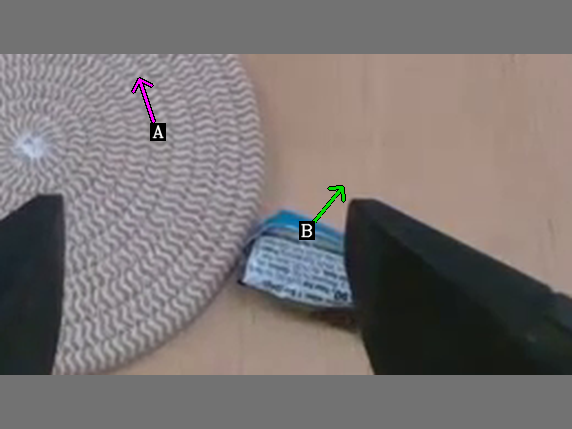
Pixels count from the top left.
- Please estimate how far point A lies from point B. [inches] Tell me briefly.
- Around 3.9 inches.
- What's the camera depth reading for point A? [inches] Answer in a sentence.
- Point A sits about 12.2 inches away.
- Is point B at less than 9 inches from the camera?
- no
